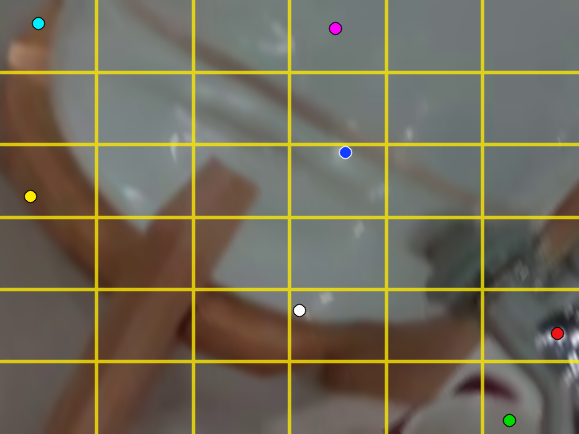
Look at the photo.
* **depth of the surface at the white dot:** 13.5 inches.
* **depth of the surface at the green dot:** 14.7 inches.
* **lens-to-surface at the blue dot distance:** 12.3 inches.
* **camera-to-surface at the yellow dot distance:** 13.2 inches.
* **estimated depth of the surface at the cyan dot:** 14.7 inches.
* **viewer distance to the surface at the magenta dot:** 11.4 inches.
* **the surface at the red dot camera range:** 13.9 inches.
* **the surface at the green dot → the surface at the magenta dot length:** 5.7 inches.
